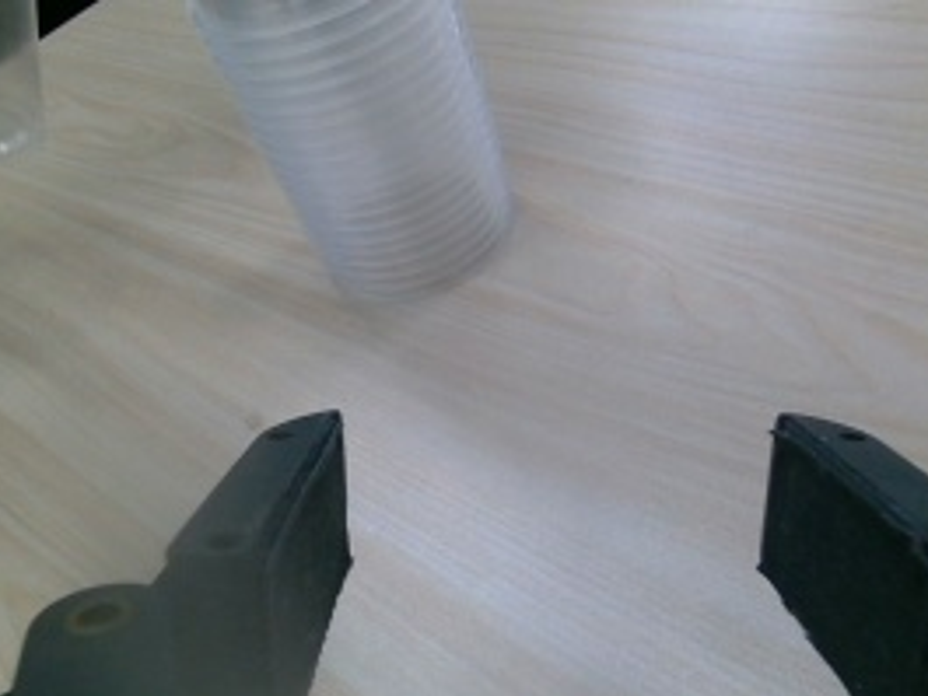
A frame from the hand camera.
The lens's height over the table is 161 mm.
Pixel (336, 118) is 63 mm above the table.
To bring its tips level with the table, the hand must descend 69 mm.
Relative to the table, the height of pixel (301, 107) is 68 mm.
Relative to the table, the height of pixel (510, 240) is 0 mm.
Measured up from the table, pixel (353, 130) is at 58 mm.
